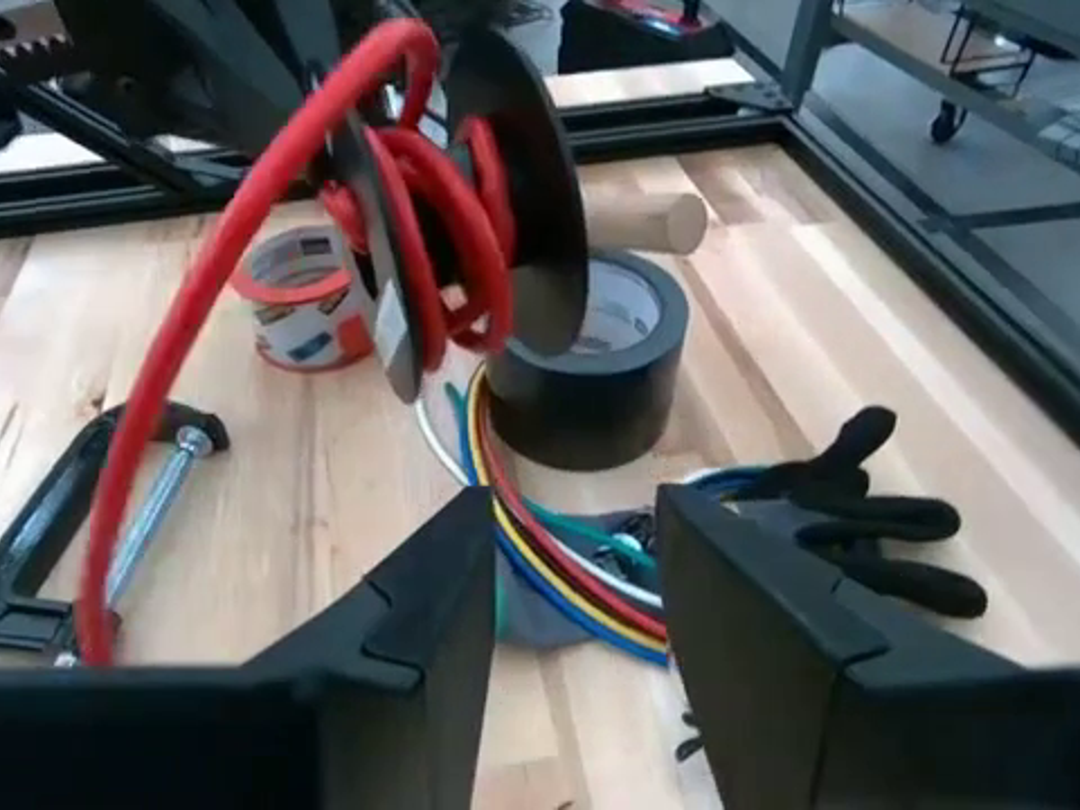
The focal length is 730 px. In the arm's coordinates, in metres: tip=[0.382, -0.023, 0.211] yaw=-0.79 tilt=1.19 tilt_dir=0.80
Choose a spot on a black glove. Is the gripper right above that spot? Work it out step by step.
Black glove: at (867, 527)
Where the gripper would land: below the image
Error right in the image ≈ 0.150 m
Error up in the image ≈ 0.139 m
Image right, in the arm's axes = (cos(yaw), sin(yaw)) = (cos(-0.79), sin(-0.79)) = (0.704, -0.710)
Image up, in the arm's axes = (-sin(yaw), cos(yaw)) = (0.710, 0.704)
Move = error right × image right + error up × image up = 0.150 × (0.704, -0.710) + 0.139 × (0.710, 0.704) = (0.204, -0.009) m
Goal = tip + move = (0.382, -0.023) + (0.204, -0.009) = (0.586, -0.032) m
Length of the move = √(0.204² + (-0.009)²) = 0.204 m
Lined up (within 0.02 m)? 0.204 ≥ 0.02, so no
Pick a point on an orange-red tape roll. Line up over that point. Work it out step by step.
Orange-red tape roll: at (295, 318)
Where the gripper would land: below the image
Error right in the image ≈ -0.139 m
Error up in the image ≈ 0.280 m
Image right, in the arm's axes = (cos(yaw), sin(yaw)) = (cos(-0.79), sin(-0.79)) = (0.704, -0.710)
Image up, in the arm's axes = (-sin(yaw), cos(yaw)) = (0.710, 0.704)
Move = error right × image right + error up × image up = -0.139 × (0.704, -0.710) + 0.280 × (0.710, 0.704) = (0.101, 0.296) m
Goal = tip + move = (0.382, -0.023) + (0.101, 0.296) = (0.483, 0.273) m
Length of the move = √(0.101² + 0.296²) = 0.313 m
Lined up before moving (within 0.02 m)? 0.313 ≥ 0.02, so no
